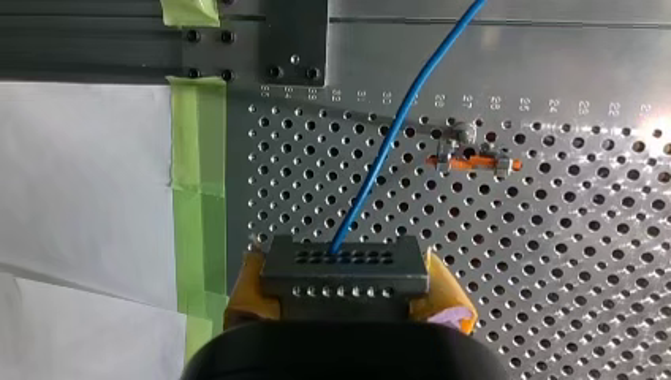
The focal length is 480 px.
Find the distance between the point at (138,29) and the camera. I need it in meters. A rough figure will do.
0.41m
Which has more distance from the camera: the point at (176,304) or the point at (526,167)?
the point at (176,304)
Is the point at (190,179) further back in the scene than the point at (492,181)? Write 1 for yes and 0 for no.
1
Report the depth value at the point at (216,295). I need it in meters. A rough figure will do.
0.44m
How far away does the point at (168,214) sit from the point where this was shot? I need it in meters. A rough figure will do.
0.43m
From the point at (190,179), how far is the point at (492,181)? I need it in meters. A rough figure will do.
0.25m
